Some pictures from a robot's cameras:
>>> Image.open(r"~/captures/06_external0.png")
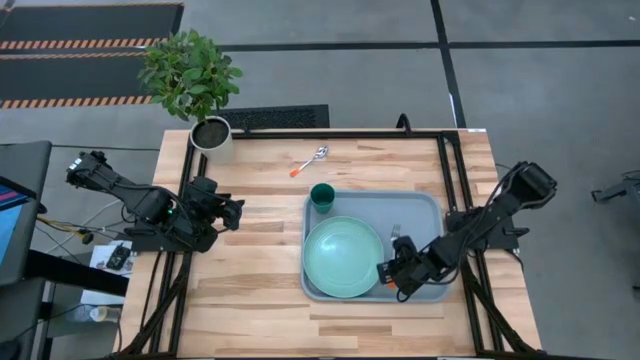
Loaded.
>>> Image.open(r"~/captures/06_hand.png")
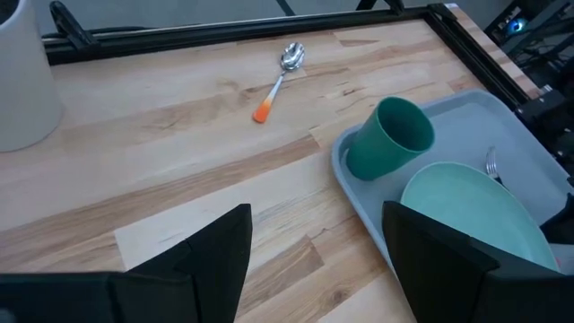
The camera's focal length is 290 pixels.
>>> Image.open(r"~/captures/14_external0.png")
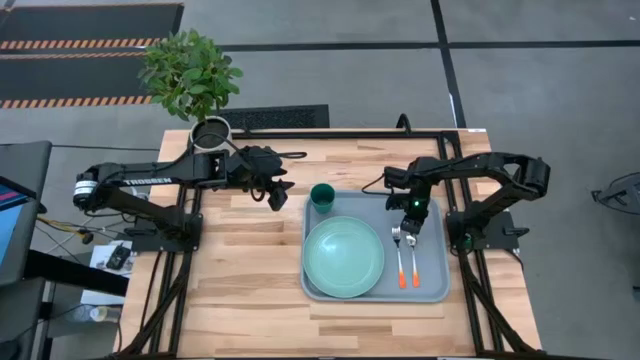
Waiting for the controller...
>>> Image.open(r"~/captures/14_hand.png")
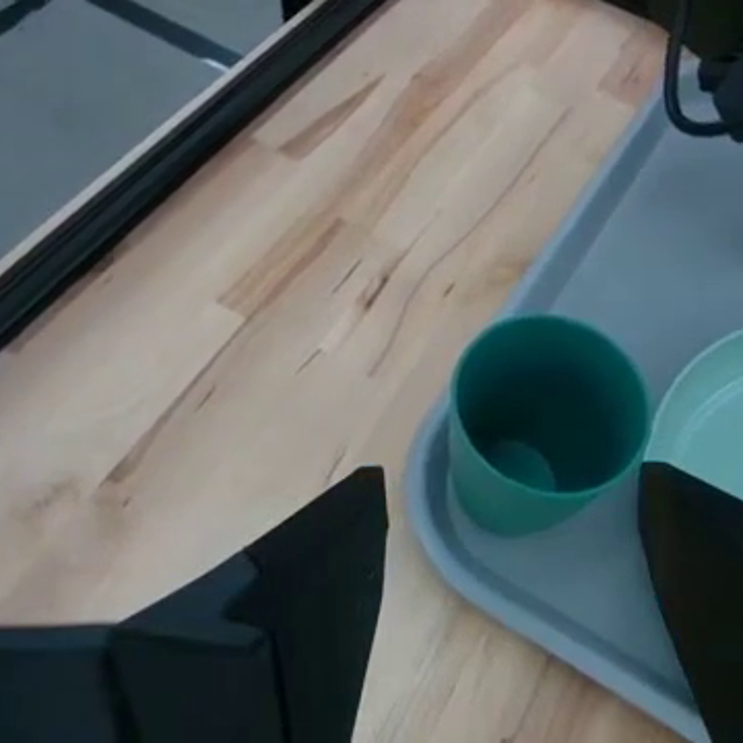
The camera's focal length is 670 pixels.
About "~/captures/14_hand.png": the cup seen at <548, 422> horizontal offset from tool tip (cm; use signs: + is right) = 3.8
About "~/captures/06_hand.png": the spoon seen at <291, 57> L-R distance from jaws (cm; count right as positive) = -0.8
